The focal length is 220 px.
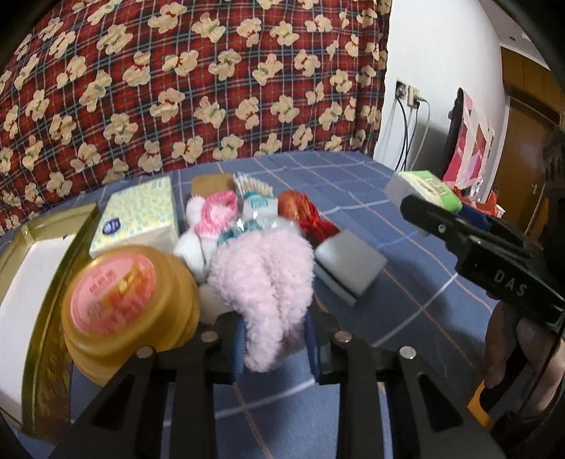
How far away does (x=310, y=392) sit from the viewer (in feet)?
0.386

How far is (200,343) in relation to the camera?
7.2 centimetres

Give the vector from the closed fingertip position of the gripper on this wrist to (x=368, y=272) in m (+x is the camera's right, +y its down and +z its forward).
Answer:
(0.082, -0.007, 0.046)

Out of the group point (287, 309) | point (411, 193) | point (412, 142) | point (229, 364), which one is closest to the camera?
point (229, 364)

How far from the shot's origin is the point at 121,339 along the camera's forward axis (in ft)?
0.285

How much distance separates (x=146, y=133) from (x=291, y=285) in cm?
44.9

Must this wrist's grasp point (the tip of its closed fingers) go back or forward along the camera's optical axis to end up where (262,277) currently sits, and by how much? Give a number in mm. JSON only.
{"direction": "back", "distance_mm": 30}

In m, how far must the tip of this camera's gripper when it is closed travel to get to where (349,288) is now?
0.074

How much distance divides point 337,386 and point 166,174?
0.475m

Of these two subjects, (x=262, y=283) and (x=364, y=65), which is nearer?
(x=262, y=283)

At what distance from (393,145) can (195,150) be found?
2.324ft

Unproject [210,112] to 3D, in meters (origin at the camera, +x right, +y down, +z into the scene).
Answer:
(-0.144, -0.286, 0.400)

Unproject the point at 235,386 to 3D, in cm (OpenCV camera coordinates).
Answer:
(-2.7, 9.7, 11.9)

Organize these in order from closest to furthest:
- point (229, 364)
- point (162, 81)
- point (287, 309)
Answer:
point (229, 364) < point (287, 309) < point (162, 81)

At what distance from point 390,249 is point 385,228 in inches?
1.92

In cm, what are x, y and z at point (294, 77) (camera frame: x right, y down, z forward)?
(4.5, -40.2, 41.5)

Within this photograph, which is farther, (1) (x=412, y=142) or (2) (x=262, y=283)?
(1) (x=412, y=142)

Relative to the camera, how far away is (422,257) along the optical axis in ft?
0.763

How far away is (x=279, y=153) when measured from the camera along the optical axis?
1.729 feet

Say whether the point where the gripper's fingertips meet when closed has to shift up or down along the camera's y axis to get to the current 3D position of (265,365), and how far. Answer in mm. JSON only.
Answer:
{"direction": "down", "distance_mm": 26}

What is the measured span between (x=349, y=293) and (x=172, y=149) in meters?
0.453

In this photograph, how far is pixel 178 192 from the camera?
33.8 cm

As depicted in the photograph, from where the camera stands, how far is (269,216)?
0.209 metres

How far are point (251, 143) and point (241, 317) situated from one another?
1.597 feet

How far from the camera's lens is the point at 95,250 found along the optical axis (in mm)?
146

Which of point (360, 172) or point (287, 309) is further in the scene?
point (360, 172)

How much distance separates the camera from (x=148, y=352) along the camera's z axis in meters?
0.064
